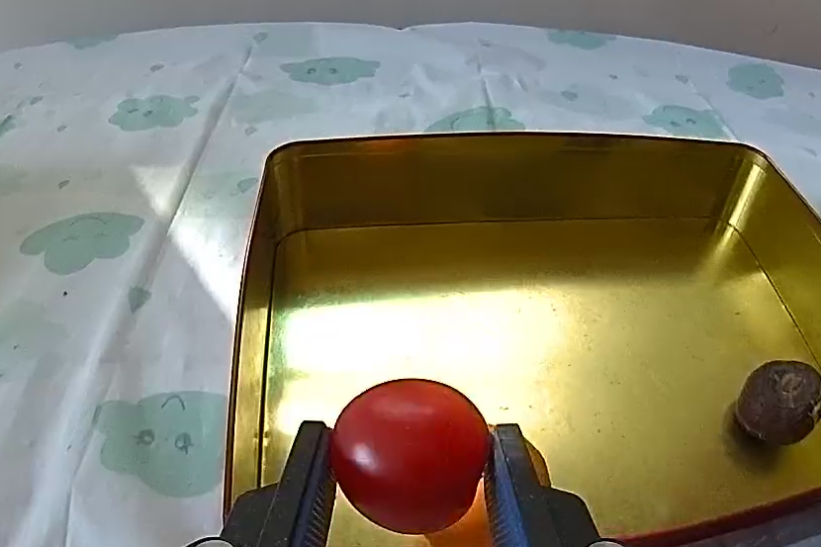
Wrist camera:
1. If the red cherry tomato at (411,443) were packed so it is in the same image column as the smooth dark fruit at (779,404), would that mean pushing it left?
no
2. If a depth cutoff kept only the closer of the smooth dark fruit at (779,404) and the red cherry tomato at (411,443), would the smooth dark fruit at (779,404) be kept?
no
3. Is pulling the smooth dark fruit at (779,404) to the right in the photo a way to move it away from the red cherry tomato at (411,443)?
yes
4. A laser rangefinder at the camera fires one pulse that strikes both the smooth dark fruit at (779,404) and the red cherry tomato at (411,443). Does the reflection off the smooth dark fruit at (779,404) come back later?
yes
